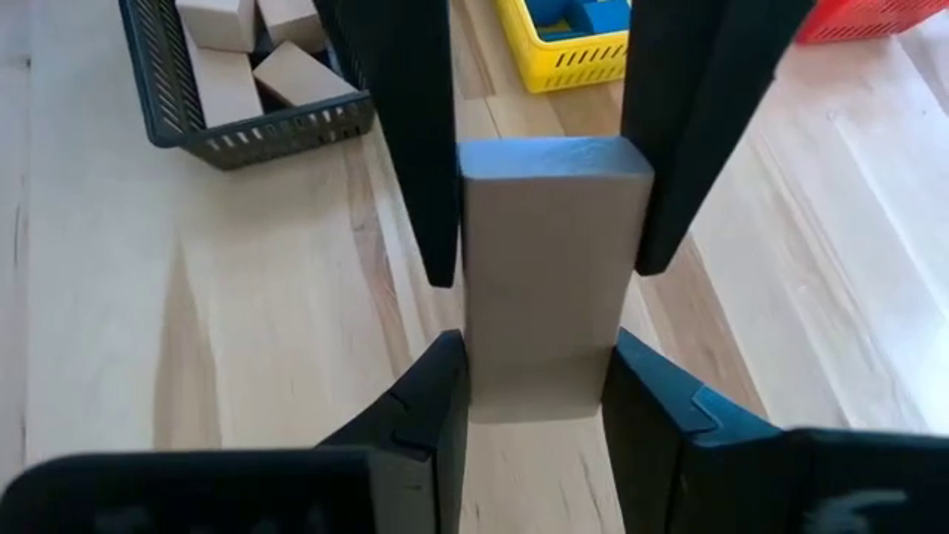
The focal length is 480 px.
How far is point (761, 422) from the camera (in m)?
0.065
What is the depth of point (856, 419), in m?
0.264
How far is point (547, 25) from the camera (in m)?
0.320
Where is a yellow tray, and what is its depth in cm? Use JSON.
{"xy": [579, 61], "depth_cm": 27.7}
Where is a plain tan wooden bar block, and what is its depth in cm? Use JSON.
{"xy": [558, 187], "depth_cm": 7.6}
